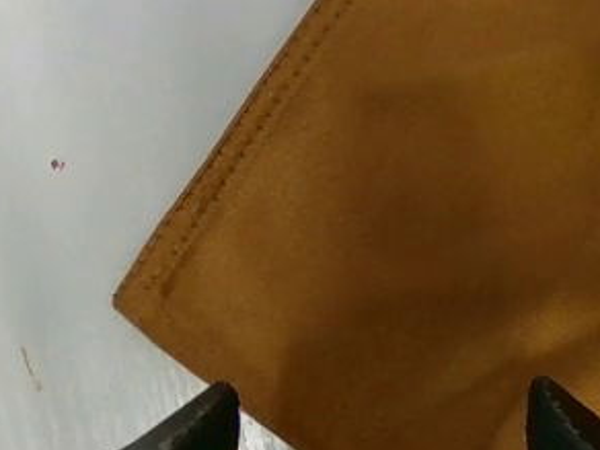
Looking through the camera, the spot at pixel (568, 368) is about 163 mm away.
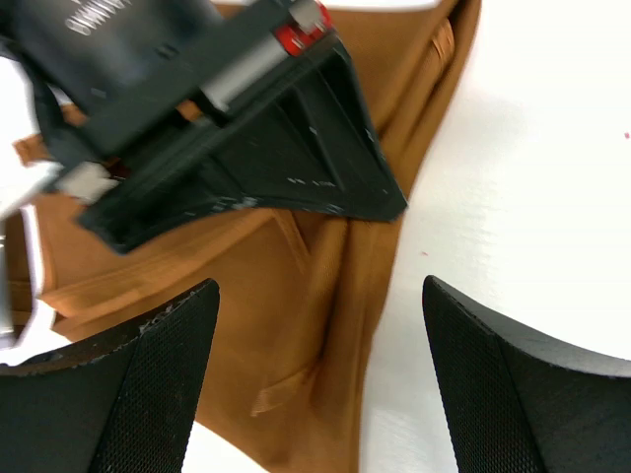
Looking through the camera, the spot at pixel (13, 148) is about 328 mm away.
